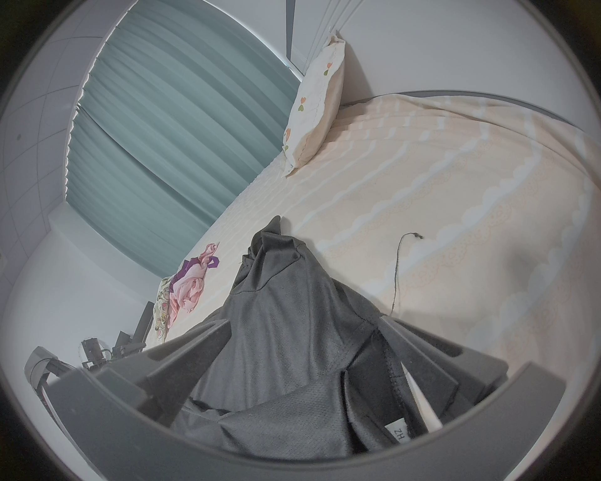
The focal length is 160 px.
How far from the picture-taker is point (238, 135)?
1.19 m

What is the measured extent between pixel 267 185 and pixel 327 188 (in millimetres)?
400

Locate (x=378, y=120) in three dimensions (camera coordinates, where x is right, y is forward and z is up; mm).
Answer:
(186, 306, 283)

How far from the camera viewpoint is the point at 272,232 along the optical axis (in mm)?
267

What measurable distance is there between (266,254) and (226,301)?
0.369 feet

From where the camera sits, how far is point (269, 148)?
1.30 metres

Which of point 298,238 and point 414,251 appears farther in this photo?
point 298,238

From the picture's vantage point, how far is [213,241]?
785 mm

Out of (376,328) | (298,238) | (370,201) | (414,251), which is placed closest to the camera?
(376,328)

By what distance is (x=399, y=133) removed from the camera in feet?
0.74

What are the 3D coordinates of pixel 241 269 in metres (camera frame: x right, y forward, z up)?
(-0.107, 0.289, -0.053)

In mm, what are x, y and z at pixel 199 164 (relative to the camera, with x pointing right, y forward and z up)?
(-936, 1285, 708)

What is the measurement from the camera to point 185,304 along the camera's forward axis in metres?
0.42

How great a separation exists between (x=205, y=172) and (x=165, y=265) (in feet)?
5.30

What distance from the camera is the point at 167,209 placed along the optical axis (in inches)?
57.60

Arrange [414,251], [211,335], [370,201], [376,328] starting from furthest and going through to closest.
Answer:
[370,201], [414,251], [376,328], [211,335]

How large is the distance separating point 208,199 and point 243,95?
1.03 m

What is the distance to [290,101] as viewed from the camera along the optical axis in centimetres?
108.6

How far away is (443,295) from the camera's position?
3.37 inches

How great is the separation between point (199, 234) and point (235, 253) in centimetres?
164.1

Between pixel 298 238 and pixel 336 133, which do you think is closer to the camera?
pixel 298 238

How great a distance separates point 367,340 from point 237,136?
1.57m

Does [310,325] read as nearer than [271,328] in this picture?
Yes
